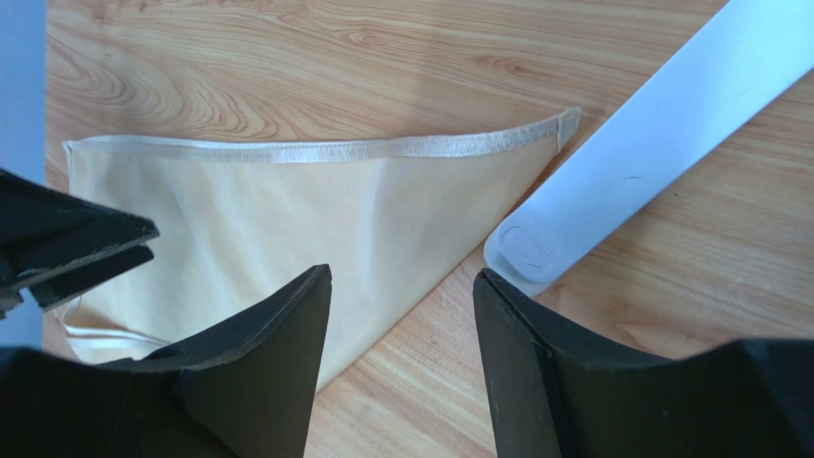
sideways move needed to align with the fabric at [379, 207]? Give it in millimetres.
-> left by 11 millimetres
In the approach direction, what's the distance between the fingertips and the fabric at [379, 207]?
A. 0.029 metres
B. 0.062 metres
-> B
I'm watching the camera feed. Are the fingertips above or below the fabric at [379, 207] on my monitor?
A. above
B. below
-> B
